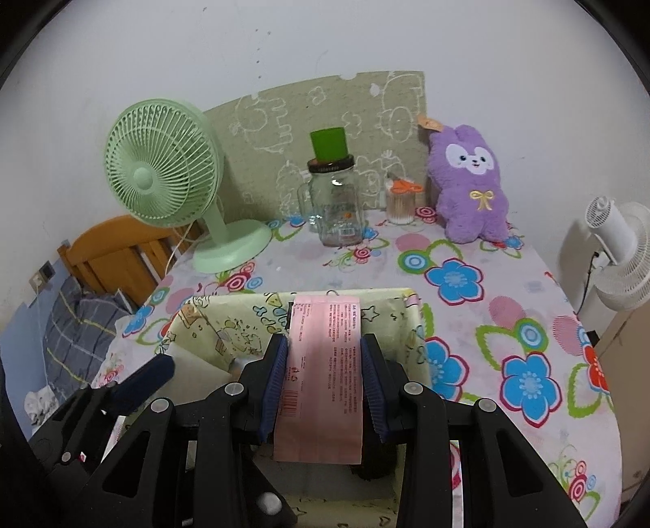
In the comparison between the spot at <390, 372> and the spot at <437, 133>, the closer to the camera is the spot at <390, 372>.
The camera depth at the spot at <482, 100> is 313 mm.
Going straight from the spot at <372, 128> to the spot at <437, 133> covers 121 mm.
Of the spot at <458, 220> and the spot at <154, 116>, the lower depth value goes to the spot at <154, 116>.
Taking the spot at <372, 128> as the reference, the spot at <262, 178> is farther away by 91 mm.
The Euclidean distance from the spot at <262, 178> to the spot at <154, 116> measures 287 mm.
